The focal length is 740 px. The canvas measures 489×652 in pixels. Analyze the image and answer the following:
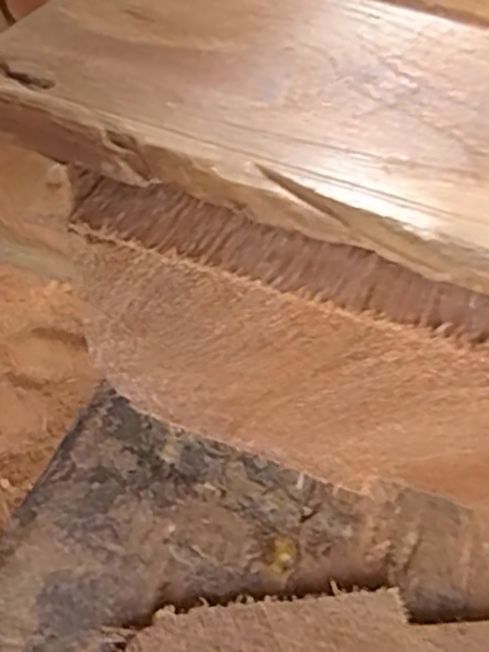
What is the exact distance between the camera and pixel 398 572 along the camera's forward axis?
187 millimetres

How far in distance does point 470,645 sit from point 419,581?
0.020m

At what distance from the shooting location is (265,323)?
0.141 metres

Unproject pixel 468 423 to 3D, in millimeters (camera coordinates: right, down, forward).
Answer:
(42, 18, 138)

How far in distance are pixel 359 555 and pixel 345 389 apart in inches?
2.61

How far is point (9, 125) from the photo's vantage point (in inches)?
5.55

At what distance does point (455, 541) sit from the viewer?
0.194 meters

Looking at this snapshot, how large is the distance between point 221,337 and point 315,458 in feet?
0.124

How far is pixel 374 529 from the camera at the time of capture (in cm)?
19.5

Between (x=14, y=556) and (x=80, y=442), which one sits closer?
(x=14, y=556)

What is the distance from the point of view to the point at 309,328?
0.137m

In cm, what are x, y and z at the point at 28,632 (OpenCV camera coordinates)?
(-5.1, 7.3, 17.3)

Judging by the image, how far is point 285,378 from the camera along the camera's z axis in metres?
0.150

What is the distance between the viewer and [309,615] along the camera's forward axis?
0.569ft

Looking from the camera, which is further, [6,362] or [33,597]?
[6,362]

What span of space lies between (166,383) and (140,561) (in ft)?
0.167

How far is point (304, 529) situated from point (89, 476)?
60 millimetres

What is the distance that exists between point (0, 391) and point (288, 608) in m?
0.823

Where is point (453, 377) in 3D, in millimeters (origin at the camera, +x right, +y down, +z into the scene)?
(37, 9, 132)

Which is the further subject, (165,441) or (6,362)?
(6,362)

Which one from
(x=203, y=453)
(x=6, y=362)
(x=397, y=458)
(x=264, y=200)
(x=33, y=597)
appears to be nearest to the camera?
(x=264, y=200)

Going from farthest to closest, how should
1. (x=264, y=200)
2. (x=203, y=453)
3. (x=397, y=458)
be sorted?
(x=203, y=453) → (x=397, y=458) → (x=264, y=200)

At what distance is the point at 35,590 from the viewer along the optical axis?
18.0 centimetres
